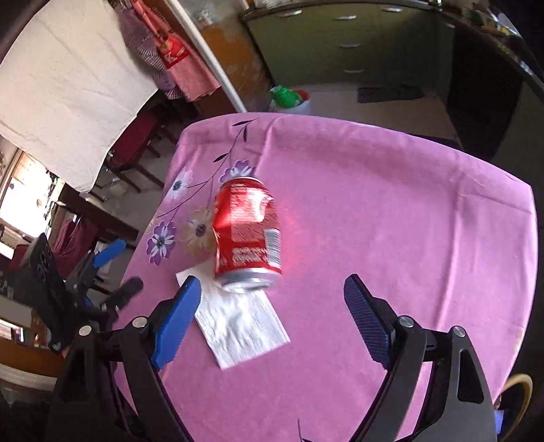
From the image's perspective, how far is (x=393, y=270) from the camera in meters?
0.178

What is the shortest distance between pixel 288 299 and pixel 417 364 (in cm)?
16.5

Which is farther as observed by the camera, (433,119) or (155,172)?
(155,172)

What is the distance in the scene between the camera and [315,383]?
0.156m

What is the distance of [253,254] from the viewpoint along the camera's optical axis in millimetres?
177

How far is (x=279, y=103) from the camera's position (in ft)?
3.897

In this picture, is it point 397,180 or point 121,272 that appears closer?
point 397,180

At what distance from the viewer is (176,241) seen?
28.9 centimetres

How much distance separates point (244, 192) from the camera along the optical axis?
20.8cm

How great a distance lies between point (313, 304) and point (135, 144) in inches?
63.86

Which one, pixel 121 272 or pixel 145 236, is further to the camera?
pixel 121 272

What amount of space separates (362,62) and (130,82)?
142.5 centimetres

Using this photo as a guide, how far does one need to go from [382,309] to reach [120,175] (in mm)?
2167

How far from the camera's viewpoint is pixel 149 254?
30.1 cm

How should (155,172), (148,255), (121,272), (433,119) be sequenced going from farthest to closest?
(155,172) > (121,272) > (433,119) > (148,255)

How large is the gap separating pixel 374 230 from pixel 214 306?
19.1cm

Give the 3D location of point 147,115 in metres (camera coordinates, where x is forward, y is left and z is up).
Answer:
(1.284, 0.966, 0.834)

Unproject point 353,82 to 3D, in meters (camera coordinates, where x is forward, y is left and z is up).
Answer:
(1.240, -0.606, 1.032)

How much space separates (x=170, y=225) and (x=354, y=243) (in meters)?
0.269

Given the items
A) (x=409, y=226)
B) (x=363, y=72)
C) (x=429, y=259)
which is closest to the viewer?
(x=429, y=259)

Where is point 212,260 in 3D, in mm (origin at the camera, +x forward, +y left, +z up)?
(247, 73, -48)

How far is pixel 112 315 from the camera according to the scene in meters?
0.139

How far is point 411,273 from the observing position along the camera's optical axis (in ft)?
0.555
